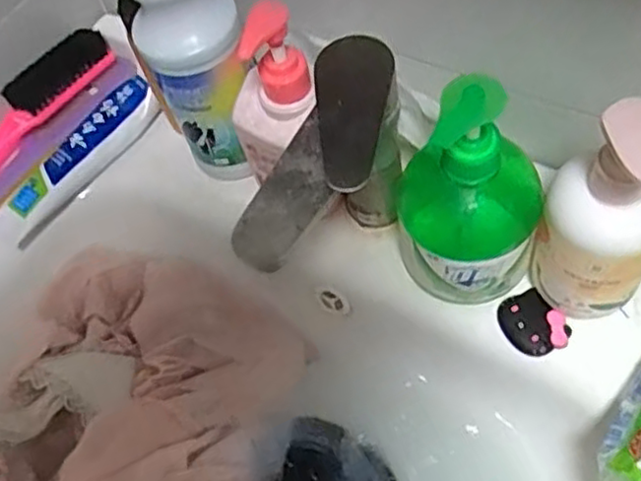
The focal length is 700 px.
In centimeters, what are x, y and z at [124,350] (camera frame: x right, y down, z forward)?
(-14.6, 8.2, 52.2)

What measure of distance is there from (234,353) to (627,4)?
0.355m

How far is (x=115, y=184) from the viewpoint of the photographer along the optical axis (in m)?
0.550

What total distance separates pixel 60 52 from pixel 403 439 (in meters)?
0.417

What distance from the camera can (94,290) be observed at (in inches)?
21.37

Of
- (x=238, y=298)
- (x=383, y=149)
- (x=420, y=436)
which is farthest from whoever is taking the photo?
(x=238, y=298)

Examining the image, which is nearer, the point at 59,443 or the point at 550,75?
the point at 550,75

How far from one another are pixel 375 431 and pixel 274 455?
0.072m

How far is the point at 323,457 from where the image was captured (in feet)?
1.547

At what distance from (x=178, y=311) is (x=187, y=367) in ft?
0.146

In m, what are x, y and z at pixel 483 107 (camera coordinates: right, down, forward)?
(0.076, -0.062, 0.324)

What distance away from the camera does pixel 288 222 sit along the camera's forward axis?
0.365m

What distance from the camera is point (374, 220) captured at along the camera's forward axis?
0.479m

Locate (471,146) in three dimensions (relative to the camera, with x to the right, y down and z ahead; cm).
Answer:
(7.6, -4.7, 34.8)

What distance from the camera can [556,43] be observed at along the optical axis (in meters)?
0.443

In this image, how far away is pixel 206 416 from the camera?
49.8 centimetres

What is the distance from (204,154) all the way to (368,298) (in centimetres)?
15.6

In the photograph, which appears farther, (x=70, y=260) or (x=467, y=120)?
(x=70, y=260)

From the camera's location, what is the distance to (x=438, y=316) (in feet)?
1.576

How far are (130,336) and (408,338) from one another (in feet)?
0.684

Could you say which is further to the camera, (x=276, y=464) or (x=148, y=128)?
(x=148, y=128)

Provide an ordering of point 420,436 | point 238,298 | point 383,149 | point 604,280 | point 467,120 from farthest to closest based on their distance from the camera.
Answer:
point 238,298
point 420,436
point 383,149
point 604,280
point 467,120

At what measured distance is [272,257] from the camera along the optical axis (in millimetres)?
366
